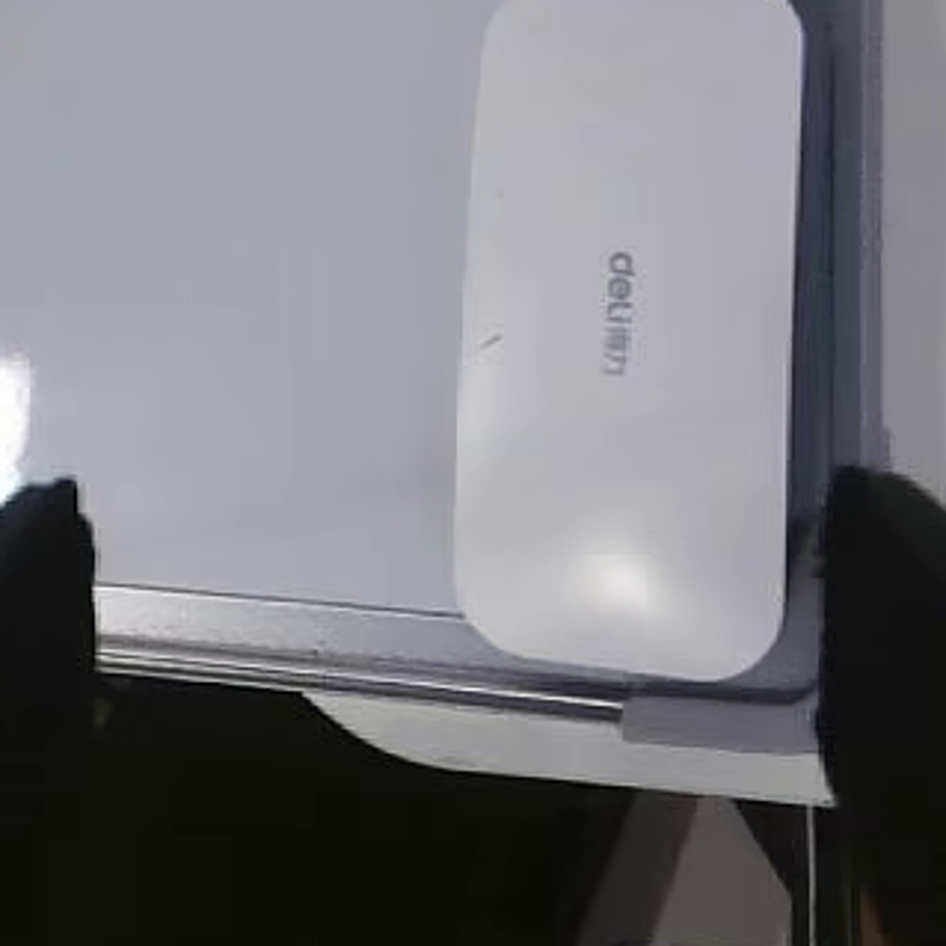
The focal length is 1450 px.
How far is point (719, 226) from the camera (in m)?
0.265
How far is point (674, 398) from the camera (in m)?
0.263
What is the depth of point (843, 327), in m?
0.290
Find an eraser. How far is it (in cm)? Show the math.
Position in the image: (636, 318)
Edges: (460, 316), (792, 330)
Size in pixels = √((792 − 460)² + (330 − 316)²) = 332 px
Physical size ≈ 6.1 cm
Depth = focal length × physical size / size in pixels = 1450 × 6.1 / 332 = 26.6 cm
